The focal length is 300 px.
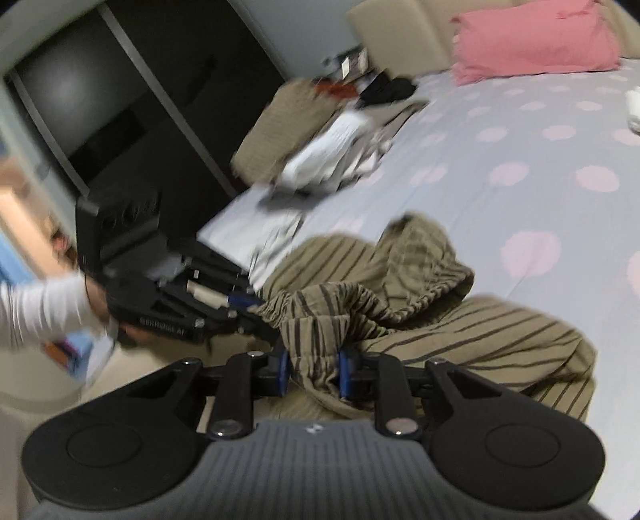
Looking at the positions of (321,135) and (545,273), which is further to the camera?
(321,135)

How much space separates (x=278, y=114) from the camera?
59.2 cm

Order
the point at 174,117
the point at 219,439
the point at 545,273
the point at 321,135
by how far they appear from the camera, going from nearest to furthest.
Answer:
the point at 219,439 < the point at 545,273 < the point at 321,135 < the point at 174,117

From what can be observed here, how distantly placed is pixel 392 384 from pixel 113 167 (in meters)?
1.981

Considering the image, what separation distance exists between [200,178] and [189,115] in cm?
43.7

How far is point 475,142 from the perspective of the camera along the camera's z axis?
46.5 cm

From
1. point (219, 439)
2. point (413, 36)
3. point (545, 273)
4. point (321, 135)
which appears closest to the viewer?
point (219, 439)

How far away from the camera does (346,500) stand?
38 mm

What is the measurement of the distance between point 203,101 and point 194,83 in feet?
0.493

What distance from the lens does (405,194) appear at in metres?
0.455

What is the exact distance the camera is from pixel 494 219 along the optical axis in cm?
31.0

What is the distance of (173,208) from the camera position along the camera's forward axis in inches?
68.14

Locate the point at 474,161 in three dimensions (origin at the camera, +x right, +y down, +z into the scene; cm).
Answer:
(25.8, -18.2, 41.9)

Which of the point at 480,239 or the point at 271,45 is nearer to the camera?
the point at 480,239

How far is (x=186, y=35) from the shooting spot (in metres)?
1.398

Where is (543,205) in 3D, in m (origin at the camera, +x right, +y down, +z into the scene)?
(0.272, -0.080, 0.278)

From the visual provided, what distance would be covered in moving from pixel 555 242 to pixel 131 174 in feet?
6.493

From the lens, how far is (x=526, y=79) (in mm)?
590

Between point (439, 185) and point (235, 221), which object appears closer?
point (439, 185)

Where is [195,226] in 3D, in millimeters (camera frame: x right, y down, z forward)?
(-821, -301, 1857)

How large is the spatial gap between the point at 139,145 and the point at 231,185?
70.7 cm

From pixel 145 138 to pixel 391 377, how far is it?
6.525 ft

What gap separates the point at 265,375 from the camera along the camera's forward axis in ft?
0.289
